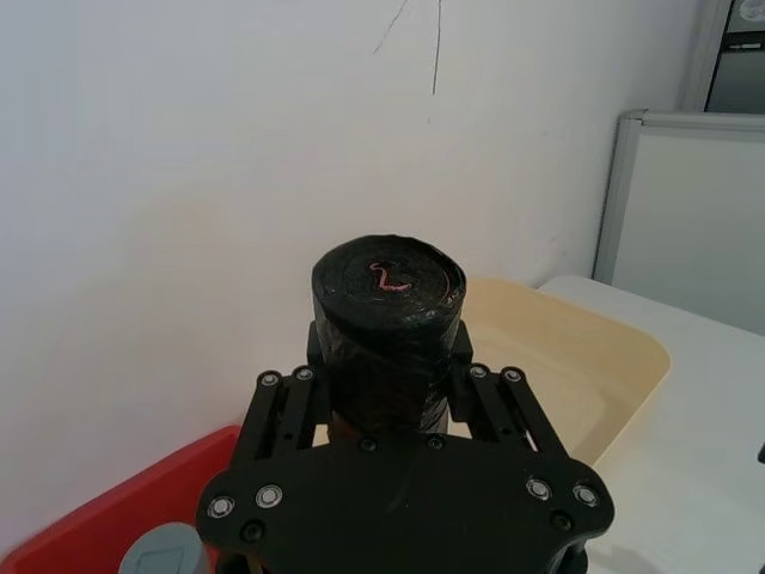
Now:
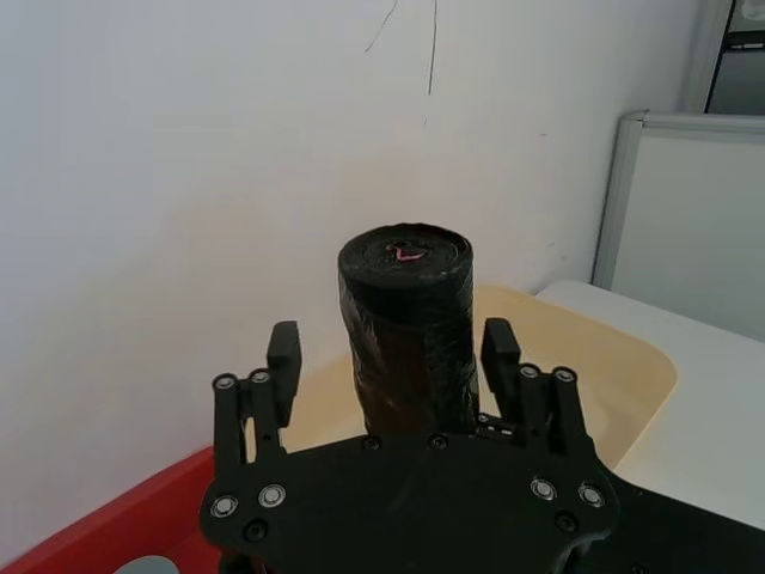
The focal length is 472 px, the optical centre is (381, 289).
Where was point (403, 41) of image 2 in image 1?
[408, 43]
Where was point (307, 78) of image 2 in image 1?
[319, 78]
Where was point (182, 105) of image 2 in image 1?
[203, 104]
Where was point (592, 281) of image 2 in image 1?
[592, 276]
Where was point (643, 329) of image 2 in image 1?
[641, 322]
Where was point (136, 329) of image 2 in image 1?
[158, 313]
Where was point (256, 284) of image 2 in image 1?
[269, 273]
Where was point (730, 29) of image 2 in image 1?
[729, 29]
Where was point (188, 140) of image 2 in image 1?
[208, 136]
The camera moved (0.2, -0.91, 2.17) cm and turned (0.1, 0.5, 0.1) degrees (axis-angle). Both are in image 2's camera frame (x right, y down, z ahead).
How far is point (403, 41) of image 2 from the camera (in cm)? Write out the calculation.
Match in image 1: (408, 43)
Lens distortion: small
Without the rotation = (408, 43) rotated by (-0.1, -0.5, -0.1) degrees = (403, 44)
Shift in y = 44 − 41 = 3 px, too small to triangulate
Estimated depth ≈ 39.0 cm
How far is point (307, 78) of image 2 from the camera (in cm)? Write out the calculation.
Match in image 1: (319, 78)
Lens distortion: small
Without the rotation = (319, 78) rotated by (-0.1, -0.5, -0.1) degrees = (314, 79)
Shift in x = 314 − 307 = 7 px, too small to triangulate
Estimated depth ≈ 34.3 cm
